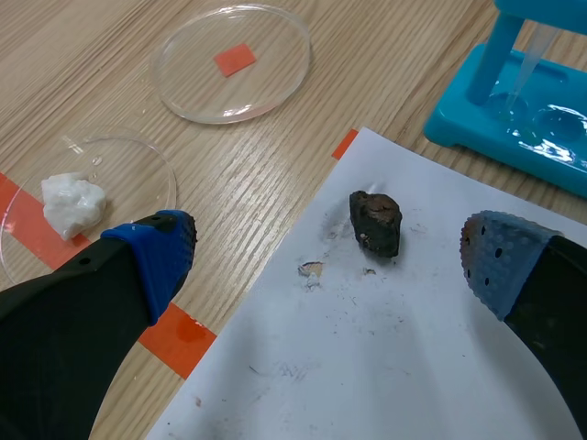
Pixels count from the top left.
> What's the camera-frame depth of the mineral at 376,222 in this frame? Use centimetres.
About 13.3 centimetres.
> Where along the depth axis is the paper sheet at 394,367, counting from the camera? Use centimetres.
About 13.0 centimetres.
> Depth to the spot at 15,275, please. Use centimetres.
About 16.6 centimetres.
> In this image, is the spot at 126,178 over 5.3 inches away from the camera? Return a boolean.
True
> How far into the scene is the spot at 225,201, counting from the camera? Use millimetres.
About 170 millimetres.
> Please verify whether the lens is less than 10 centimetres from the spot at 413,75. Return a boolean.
False
